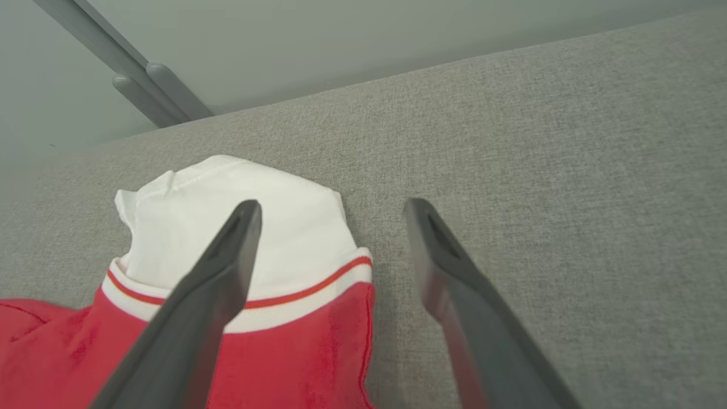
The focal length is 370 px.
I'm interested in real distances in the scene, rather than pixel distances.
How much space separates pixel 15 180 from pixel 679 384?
1.473ft

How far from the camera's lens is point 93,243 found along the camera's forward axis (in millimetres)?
216

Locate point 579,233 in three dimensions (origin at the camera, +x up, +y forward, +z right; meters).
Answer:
(-0.011, 0.153, 0.084)

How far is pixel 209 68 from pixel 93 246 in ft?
1.319

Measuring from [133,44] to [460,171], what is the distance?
54.6 centimetres

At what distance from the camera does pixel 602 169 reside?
16.2 centimetres

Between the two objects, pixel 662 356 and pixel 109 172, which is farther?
pixel 109 172

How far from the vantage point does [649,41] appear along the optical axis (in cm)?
18.8

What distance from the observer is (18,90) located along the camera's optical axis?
56.7 cm

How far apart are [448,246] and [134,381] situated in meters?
0.069

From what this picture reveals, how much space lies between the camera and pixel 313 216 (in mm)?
179

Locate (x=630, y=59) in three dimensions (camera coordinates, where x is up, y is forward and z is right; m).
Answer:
(0.071, 0.185, 0.130)

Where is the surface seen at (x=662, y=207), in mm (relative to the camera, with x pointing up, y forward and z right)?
(-1, 150, 113)

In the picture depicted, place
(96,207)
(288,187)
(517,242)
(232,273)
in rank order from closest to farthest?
(232,273)
(517,242)
(288,187)
(96,207)

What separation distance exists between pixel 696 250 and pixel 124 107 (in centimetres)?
75.1

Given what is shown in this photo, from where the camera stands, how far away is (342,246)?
168mm

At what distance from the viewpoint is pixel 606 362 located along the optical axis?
13.4 centimetres

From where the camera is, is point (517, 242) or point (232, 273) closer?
point (232, 273)

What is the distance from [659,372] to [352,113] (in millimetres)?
173

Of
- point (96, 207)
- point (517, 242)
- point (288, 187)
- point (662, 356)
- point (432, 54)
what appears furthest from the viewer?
point (432, 54)

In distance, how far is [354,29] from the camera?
463 mm

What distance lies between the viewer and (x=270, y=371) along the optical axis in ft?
0.499

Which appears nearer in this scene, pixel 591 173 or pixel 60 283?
pixel 591 173
